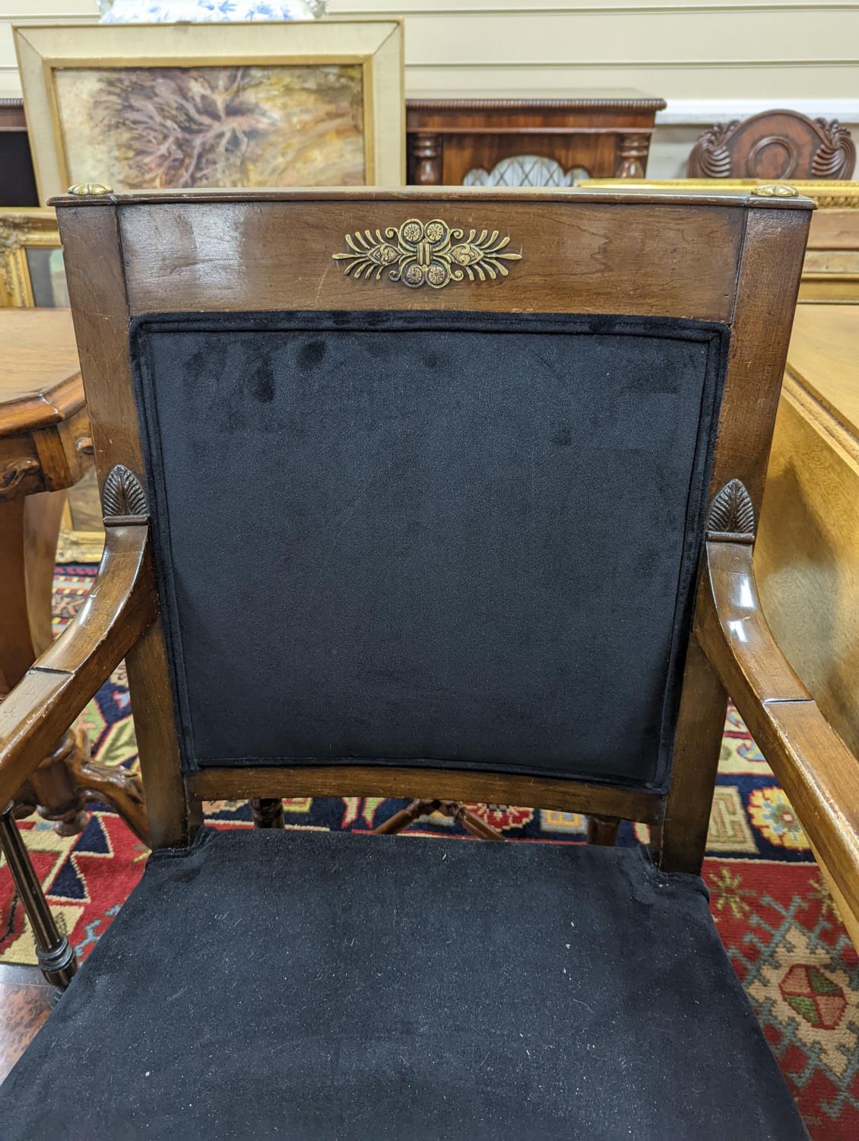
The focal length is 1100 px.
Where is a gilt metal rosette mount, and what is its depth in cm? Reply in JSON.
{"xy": [428, 255], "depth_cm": 83.5}
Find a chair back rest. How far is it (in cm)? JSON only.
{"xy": [429, 458], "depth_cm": 87.1}
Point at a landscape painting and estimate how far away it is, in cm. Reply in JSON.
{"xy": [213, 125], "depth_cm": 181.0}
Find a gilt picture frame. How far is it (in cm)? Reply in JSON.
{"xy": [214, 104], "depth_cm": 179.8}
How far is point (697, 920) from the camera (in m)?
0.886
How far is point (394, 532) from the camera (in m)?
0.888
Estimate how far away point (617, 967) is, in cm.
84.6
